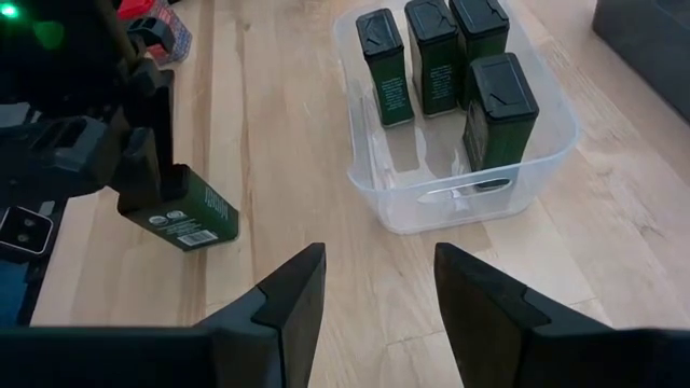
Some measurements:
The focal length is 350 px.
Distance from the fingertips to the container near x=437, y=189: 12.4 cm.
